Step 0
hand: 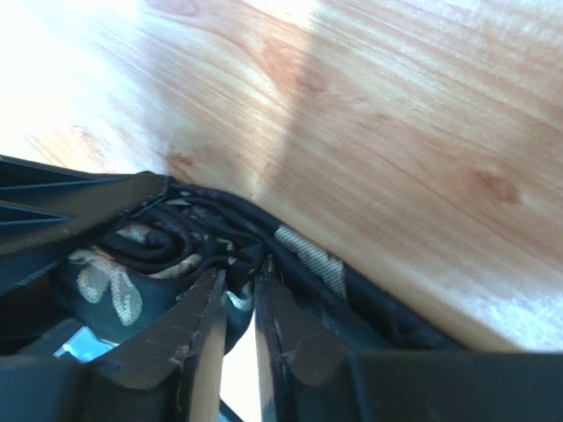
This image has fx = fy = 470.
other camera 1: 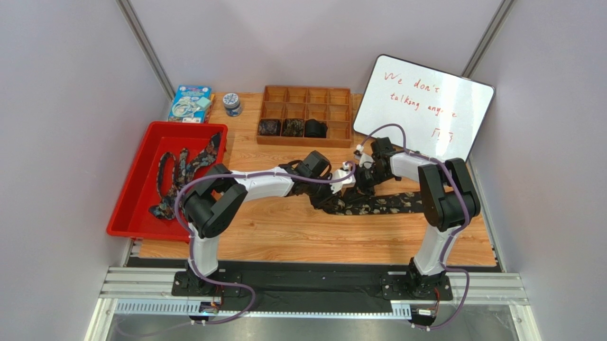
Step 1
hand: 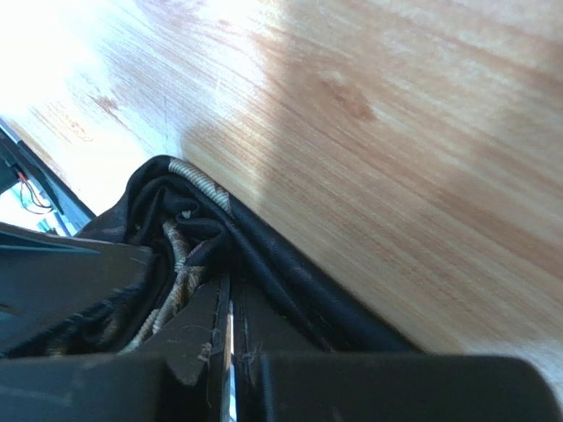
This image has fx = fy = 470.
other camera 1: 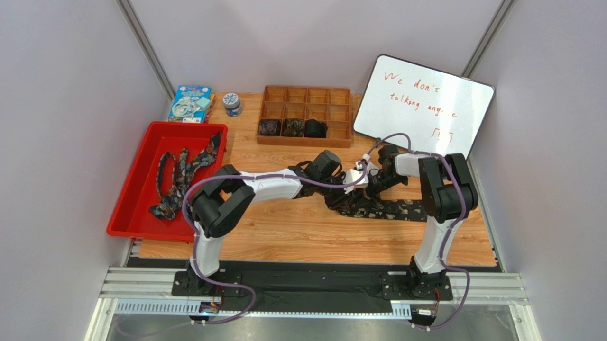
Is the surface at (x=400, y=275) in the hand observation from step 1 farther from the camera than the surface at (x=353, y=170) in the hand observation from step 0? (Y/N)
N

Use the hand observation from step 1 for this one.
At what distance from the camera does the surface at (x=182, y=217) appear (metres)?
0.134

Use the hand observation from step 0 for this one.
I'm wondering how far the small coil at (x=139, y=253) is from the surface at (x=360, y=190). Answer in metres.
0.074

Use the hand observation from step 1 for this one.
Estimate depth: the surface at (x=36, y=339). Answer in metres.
0.106

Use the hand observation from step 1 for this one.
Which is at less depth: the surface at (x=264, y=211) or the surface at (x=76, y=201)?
surface at (x=264, y=211)

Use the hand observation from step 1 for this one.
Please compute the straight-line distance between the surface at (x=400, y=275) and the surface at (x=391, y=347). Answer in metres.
0.023

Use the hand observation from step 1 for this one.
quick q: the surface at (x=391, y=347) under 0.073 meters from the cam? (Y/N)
N

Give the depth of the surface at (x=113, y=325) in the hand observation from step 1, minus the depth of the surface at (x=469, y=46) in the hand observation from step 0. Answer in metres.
0.039

